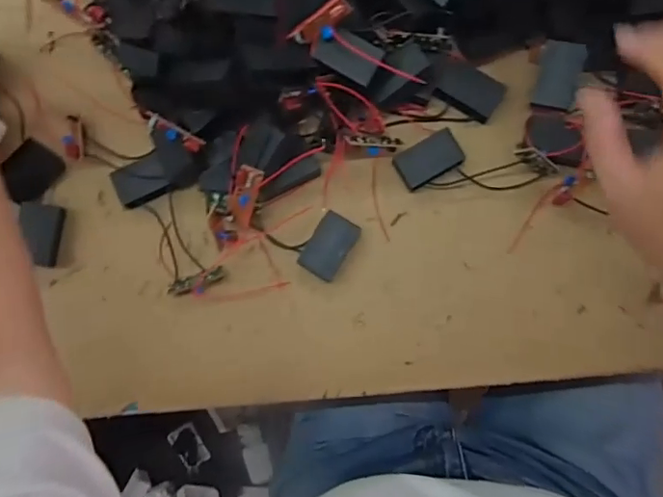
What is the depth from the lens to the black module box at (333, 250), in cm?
40.3
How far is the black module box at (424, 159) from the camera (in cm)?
40.7
